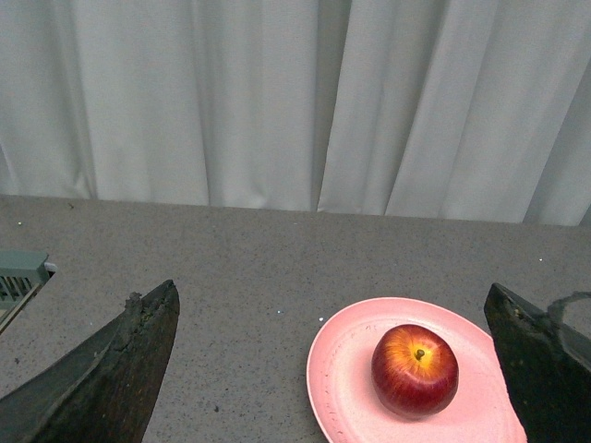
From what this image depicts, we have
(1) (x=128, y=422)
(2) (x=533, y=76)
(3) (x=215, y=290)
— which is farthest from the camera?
(2) (x=533, y=76)

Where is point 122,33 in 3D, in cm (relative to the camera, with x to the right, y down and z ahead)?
(-24.9, -27.9, 52.6)

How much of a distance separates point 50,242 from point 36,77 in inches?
10.09

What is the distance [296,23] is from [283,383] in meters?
0.471

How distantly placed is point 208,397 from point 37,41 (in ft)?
1.854

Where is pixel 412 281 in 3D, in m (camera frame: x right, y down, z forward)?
(0.174, 0.080, 0.547)

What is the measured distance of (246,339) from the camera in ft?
1.424

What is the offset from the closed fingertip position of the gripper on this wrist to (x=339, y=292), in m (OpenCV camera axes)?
(0.052, 0.072, 0.413)

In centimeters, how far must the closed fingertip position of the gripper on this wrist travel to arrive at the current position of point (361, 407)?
31.4

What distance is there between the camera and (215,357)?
41.1 cm

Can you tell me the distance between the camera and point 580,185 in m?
0.675

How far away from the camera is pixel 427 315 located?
459 millimetres

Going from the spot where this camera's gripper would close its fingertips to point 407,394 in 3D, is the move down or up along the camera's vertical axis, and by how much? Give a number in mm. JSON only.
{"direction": "down", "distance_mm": 130}

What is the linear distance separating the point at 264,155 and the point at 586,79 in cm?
53.0

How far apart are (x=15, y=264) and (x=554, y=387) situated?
0.628 metres

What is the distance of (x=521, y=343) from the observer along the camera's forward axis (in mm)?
84

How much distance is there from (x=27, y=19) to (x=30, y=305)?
40.7 centimetres

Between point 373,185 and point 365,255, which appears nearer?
point 365,255

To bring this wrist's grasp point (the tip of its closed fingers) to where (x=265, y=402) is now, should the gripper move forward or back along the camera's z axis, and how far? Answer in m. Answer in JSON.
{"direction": "forward", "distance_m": 0.267}

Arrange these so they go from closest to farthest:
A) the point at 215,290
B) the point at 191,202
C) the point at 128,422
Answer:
the point at 128,422, the point at 215,290, the point at 191,202

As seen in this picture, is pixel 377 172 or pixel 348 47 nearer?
pixel 348 47

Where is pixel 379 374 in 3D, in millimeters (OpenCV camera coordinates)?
(79, 138, 344)

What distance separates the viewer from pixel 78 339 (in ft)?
1.378

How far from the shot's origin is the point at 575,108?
0.606 meters

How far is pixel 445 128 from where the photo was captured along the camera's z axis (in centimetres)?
58.9

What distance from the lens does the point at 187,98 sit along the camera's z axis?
576 millimetres
